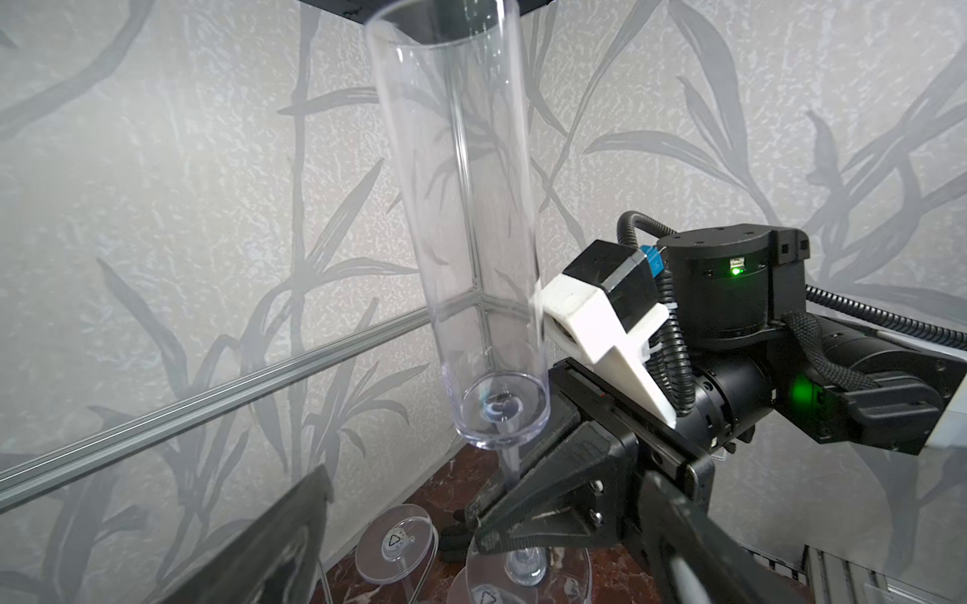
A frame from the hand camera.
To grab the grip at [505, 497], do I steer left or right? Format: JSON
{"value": "right"}
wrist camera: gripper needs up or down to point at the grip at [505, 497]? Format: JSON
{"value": "down"}
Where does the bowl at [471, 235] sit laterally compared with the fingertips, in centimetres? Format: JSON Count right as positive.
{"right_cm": -0.2}
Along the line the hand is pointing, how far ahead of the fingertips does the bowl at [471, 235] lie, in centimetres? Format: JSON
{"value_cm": 4.7}
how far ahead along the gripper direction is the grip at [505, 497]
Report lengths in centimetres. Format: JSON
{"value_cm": 4.5}
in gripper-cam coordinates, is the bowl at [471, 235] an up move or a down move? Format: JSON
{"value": "up"}
